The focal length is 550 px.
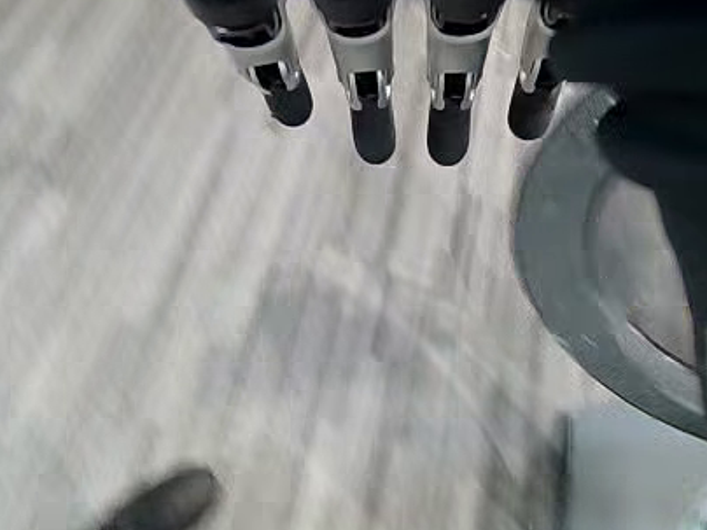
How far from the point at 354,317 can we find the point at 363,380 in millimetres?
78

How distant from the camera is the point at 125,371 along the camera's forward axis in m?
0.556

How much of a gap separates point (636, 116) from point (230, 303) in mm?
587

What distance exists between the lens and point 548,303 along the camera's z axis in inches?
21.05

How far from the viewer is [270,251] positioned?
2.183ft

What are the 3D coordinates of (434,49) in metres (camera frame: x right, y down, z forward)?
(0.020, -0.053, 0.131)

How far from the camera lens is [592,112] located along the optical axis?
41.7 centimetres

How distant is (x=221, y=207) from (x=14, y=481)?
0.320m

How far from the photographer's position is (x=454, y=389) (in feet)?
2.403

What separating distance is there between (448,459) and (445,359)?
127 mm

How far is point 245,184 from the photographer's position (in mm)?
679

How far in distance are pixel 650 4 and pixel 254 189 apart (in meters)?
0.651

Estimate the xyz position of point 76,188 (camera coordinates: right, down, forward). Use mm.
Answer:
(-277, -79, 589)

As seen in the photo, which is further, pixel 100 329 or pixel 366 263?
pixel 366 263

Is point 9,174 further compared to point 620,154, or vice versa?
point 9,174

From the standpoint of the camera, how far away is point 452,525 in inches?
26.21

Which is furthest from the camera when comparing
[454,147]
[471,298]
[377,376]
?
[471,298]

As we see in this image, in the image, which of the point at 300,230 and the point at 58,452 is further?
the point at 300,230

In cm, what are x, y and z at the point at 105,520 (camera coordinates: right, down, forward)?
(-20.9, 21.9, 50.4)

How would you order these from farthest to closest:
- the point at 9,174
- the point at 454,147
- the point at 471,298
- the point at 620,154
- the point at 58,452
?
the point at 471,298, the point at 9,174, the point at 58,452, the point at 454,147, the point at 620,154

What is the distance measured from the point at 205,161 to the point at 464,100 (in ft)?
1.820

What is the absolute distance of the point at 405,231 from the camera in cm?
77.8

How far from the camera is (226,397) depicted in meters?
0.591
